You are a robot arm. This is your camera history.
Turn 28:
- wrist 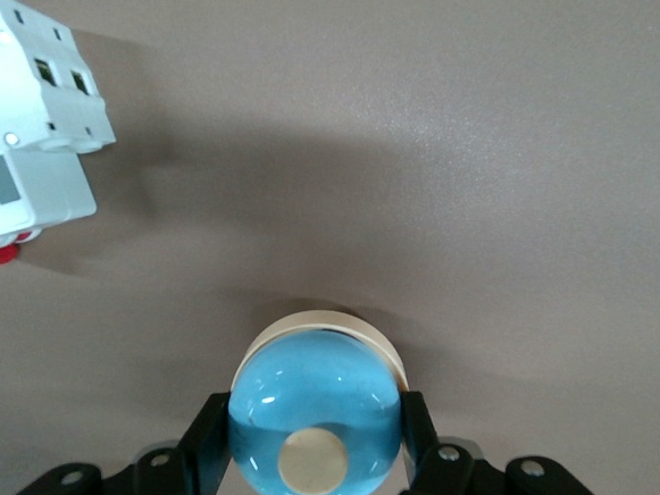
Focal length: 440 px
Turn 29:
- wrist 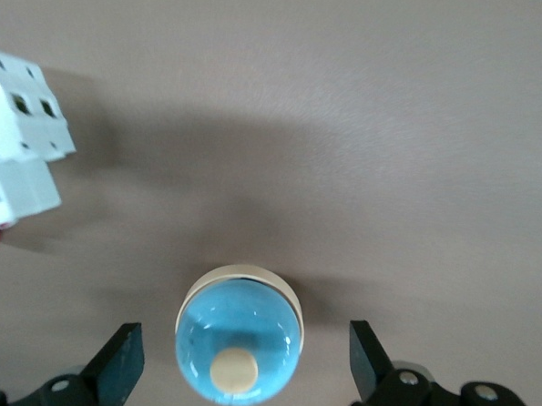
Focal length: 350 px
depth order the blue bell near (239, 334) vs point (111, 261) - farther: point (111, 261)
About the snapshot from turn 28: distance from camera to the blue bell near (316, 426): 12.3 centimetres
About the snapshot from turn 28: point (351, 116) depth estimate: 16.1 centimetres
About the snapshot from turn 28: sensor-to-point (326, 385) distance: 12.7 centimetres
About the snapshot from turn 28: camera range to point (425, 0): 15.3 centimetres
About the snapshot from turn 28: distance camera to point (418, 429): 12.6 centimetres
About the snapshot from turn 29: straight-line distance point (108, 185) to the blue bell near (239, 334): 9.6 centimetres
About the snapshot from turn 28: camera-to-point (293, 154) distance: 16.5 centimetres
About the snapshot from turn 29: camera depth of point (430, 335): 18.8 centimetres
